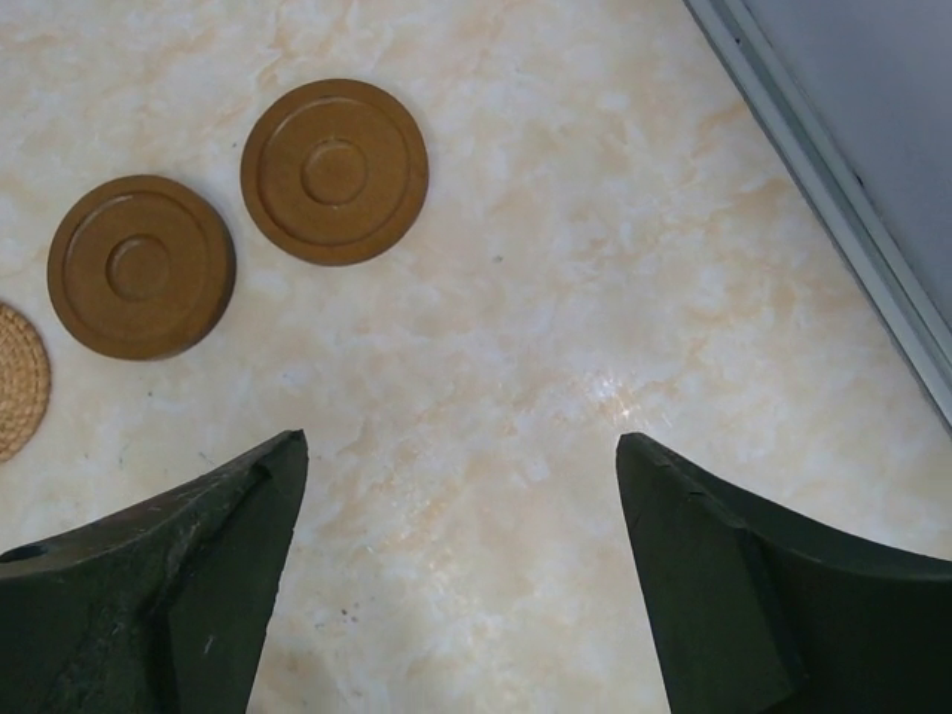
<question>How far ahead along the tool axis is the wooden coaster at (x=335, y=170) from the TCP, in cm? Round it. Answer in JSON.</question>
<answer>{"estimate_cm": 22}</answer>
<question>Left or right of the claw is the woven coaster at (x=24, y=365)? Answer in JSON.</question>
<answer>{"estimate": "left"}</answer>
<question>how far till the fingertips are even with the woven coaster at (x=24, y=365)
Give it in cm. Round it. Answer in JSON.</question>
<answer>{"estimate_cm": 14}</answer>
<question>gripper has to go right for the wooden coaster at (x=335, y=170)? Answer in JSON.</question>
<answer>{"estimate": false}</answer>
